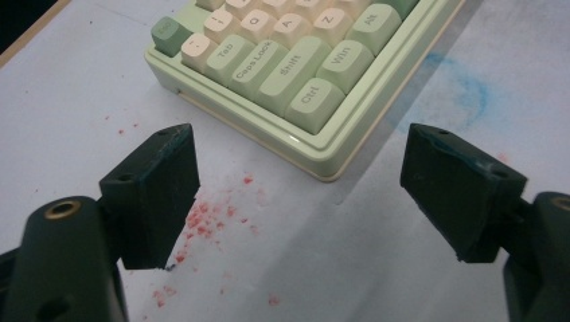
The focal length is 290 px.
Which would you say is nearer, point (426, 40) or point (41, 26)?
point (426, 40)

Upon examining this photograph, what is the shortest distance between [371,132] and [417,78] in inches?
1.45

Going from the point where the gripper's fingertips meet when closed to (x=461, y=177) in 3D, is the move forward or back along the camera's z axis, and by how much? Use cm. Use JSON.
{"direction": "back", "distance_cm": 3.0}

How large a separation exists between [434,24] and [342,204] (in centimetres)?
9.6

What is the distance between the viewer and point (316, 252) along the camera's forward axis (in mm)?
123

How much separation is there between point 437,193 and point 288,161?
75mm

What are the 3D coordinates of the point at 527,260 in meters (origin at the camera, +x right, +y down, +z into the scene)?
(0.054, 0.022, 0.064)

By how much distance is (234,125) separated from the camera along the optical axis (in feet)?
0.534

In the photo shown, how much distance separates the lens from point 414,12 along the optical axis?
0.134m

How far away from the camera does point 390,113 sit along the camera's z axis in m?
0.140

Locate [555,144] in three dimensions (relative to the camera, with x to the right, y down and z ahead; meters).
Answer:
(0.105, -0.007, 0.112)

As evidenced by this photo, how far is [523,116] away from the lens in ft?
0.395

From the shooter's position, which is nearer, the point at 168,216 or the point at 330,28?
the point at 168,216

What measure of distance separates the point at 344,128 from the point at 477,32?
89mm

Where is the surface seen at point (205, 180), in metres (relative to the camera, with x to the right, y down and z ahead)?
(-0.044, 0.010, 0.158)

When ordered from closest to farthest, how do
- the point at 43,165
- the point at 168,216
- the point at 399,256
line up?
1. the point at 168,216
2. the point at 399,256
3. the point at 43,165

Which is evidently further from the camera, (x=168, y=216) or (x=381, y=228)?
(x=381, y=228)

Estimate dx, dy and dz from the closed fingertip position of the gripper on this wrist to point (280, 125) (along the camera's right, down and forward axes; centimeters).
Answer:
(-0.7, -1.1, 2.2)

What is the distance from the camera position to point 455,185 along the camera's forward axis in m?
0.080

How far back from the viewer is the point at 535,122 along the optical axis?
0.118 meters

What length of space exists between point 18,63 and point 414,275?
1.320ft

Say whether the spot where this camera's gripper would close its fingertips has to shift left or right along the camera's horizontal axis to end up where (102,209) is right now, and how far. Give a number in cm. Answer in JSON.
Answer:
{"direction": "left", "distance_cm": 5.0}

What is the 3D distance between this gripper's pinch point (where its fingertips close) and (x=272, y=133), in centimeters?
2.7

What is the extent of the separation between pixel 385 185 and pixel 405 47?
0.063 m

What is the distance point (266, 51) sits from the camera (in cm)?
14.2

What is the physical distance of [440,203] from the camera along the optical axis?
3.39 inches

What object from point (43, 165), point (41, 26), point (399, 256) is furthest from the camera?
point (41, 26)
